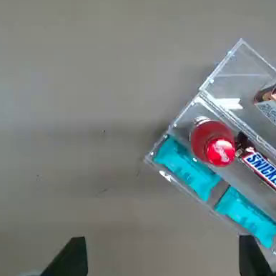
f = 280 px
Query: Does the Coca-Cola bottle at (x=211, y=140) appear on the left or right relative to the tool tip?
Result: Right
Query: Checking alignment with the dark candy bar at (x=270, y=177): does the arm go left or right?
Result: Right
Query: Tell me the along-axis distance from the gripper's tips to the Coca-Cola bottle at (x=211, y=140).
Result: 0.107 metres
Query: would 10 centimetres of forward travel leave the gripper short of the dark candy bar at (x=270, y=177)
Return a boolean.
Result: True
